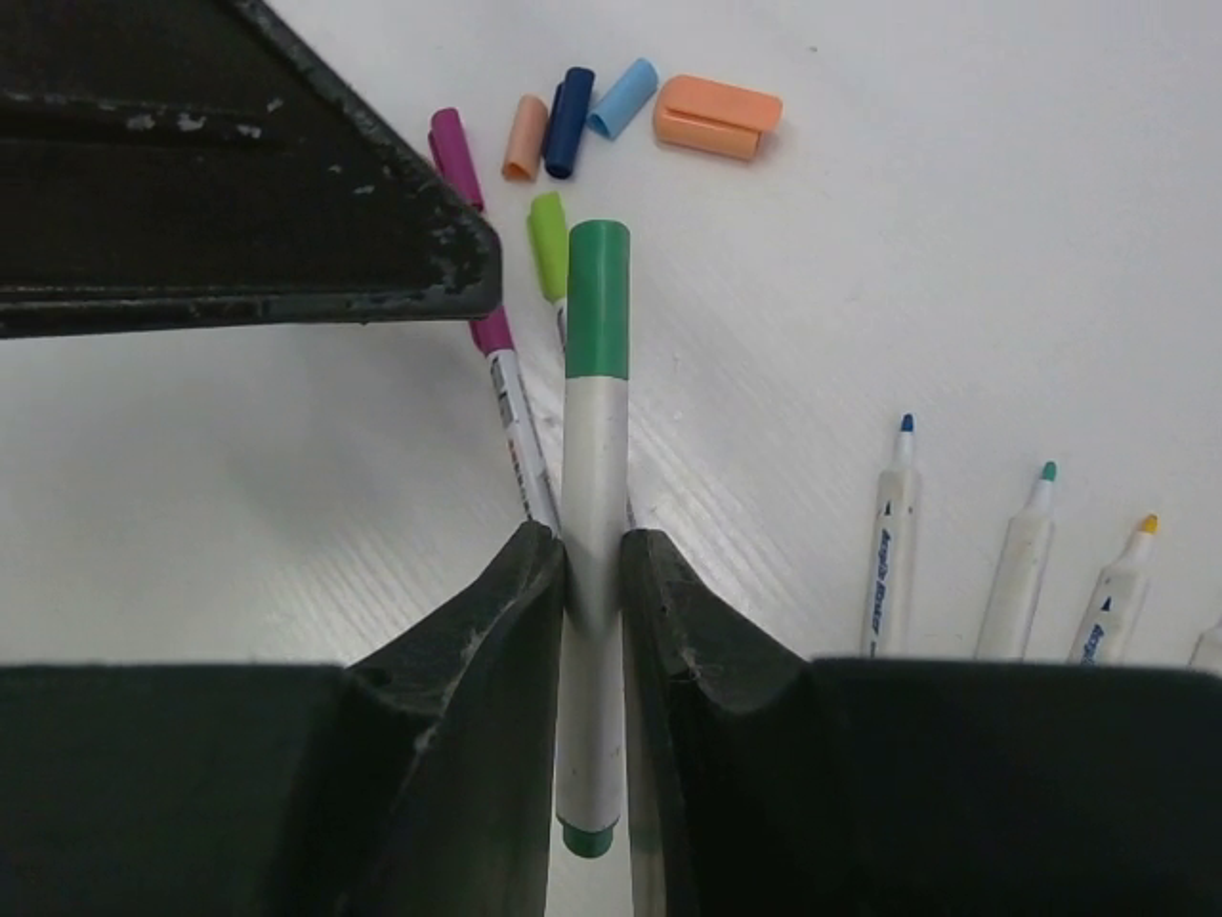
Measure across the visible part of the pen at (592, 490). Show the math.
Real size ≈ 12.3 cm
Endpoints: (590, 856), (595, 220)
Size in pixels = sqrt((595 - 590)^2 + (856 - 220)^2) = 636 px
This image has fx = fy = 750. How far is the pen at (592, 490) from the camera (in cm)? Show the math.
Distance from the camera = focal length * real size / size in pixels = 750 * 12.3 / 636 = 14.5 cm
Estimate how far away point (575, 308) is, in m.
0.143
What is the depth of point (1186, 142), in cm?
26.7
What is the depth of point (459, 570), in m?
0.252
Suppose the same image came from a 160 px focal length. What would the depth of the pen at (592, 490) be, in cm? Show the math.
Distance from the camera = focal length * real size / size in pixels = 160 * 12.3 / 636 = 3.1 cm
